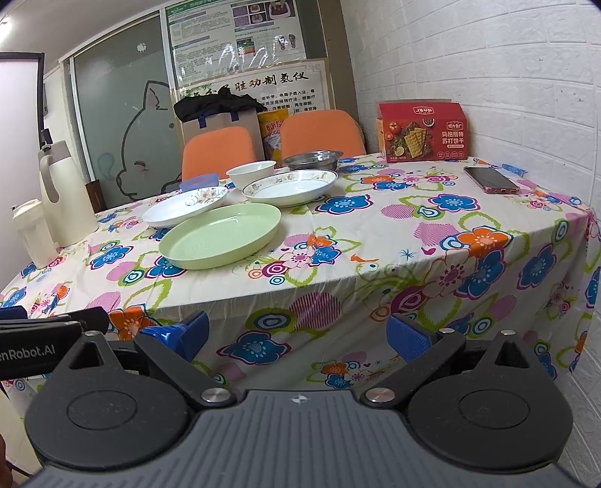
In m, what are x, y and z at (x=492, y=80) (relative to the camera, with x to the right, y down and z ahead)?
(0.444, -0.385, 0.456)

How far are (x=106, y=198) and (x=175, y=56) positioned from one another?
1.115 meters

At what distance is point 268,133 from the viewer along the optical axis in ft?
4.929

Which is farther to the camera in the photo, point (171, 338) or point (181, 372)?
point (171, 338)

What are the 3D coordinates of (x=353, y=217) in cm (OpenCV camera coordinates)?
(7.3, -4.0, 39.6)

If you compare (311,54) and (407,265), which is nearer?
(407,265)

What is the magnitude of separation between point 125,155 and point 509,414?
6.872ft

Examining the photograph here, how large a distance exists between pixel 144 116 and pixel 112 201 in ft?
2.193

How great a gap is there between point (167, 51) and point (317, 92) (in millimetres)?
997

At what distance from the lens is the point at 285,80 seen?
1461mm

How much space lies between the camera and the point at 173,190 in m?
1.736

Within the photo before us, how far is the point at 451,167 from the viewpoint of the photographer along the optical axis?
22.68 inches

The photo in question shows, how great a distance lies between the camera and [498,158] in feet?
1.747

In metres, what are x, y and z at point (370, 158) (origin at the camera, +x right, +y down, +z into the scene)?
(0.193, -0.244, 0.749)

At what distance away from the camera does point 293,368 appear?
33.0 centimetres

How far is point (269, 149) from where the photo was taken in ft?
4.948

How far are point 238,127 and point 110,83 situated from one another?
1.182m

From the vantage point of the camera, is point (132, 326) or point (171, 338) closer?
point (171, 338)

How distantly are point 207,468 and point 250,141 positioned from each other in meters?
1.237

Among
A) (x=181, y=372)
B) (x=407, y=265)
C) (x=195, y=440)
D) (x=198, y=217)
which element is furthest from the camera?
(x=198, y=217)

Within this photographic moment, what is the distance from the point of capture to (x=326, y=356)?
325 mm

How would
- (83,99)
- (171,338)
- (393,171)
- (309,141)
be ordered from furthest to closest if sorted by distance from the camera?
(83,99)
(309,141)
(393,171)
(171,338)

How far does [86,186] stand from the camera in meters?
1.469
